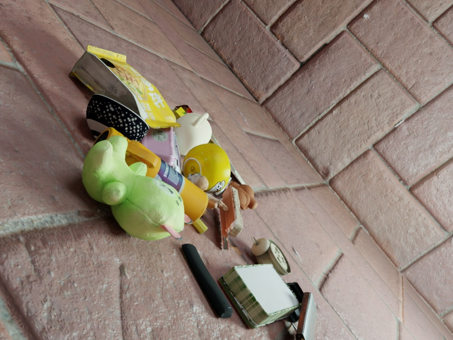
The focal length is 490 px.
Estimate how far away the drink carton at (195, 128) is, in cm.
130.1
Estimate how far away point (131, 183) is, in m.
0.715
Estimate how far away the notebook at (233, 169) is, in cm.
138.8
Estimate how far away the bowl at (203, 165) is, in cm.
110.4
